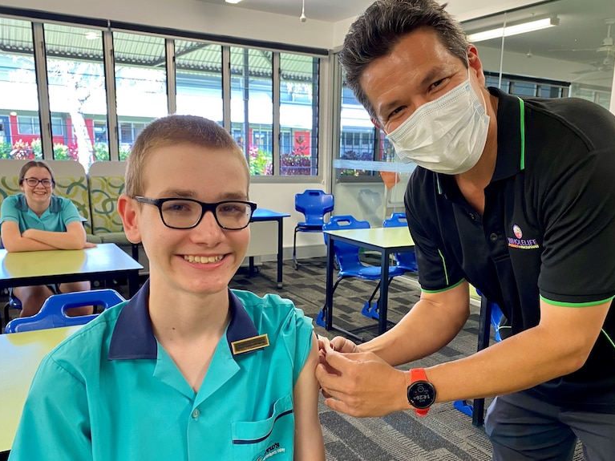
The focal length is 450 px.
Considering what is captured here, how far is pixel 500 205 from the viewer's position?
109 cm

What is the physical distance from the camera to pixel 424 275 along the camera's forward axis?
1.41 m

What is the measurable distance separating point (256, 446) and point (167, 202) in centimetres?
52

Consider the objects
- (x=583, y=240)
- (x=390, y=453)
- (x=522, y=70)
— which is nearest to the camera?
(x=583, y=240)

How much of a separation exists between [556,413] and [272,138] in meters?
5.92

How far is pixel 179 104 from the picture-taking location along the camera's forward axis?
19.9ft

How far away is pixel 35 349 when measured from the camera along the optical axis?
1459mm

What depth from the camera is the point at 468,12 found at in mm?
4588

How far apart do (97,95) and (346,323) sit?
4.20m

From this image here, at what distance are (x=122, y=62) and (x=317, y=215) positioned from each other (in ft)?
10.4

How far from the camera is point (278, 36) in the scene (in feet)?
20.7

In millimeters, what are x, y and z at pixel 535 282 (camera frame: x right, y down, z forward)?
(535, 122, 1053)

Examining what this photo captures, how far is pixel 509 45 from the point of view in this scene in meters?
4.20

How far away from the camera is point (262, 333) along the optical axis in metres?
1.05

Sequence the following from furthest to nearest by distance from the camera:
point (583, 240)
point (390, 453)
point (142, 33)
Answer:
point (142, 33) → point (390, 453) → point (583, 240)

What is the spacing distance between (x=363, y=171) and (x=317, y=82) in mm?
1537

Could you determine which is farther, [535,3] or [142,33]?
[142,33]

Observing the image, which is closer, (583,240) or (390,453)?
(583,240)

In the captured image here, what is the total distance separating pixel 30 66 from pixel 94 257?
12.6 feet

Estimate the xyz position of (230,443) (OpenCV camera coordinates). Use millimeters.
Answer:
(-153, 425, 907)

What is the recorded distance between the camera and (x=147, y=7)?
218 inches

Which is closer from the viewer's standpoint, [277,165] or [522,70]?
[522,70]

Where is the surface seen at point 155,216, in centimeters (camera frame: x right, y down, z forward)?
(-30, -3, 91)
